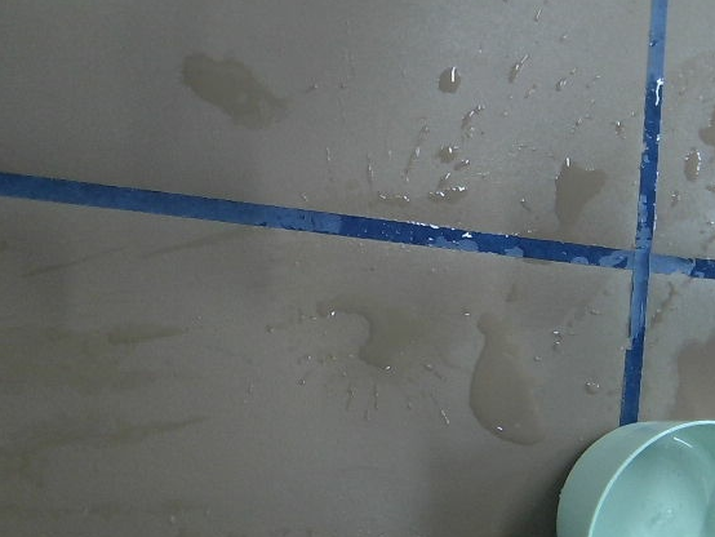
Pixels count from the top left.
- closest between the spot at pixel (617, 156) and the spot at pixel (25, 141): The spot at pixel (25, 141)
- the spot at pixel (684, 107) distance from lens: 32 centimetres
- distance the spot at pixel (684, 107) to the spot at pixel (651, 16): 5 centimetres
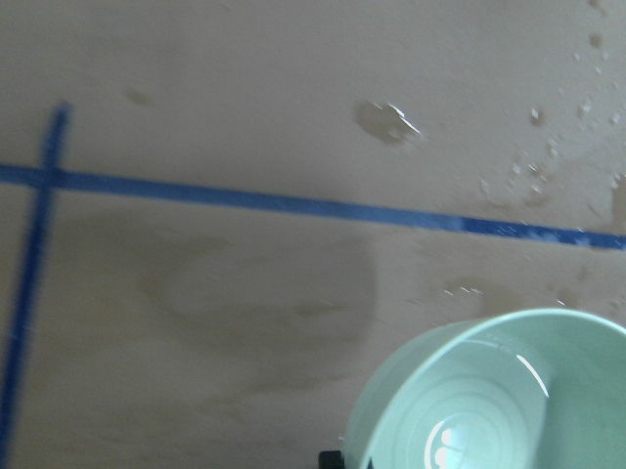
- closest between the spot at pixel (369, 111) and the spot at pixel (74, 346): The spot at pixel (74, 346)
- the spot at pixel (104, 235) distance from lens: 23 centimetres
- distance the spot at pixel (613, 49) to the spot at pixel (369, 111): 19 centimetres
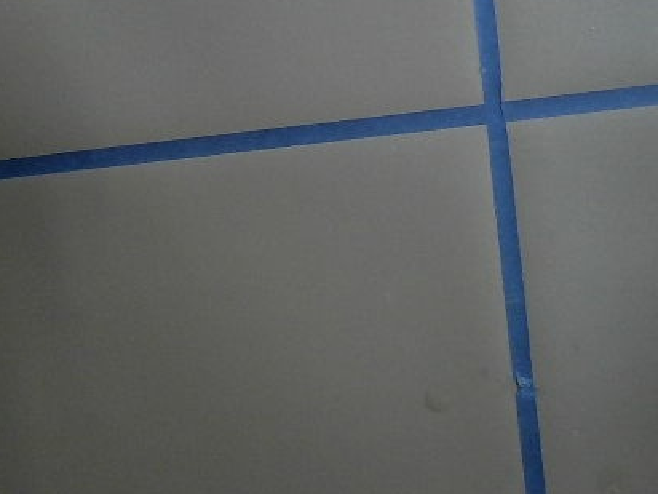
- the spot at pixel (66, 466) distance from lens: 40 centimetres
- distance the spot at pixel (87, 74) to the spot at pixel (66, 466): 20 centimetres
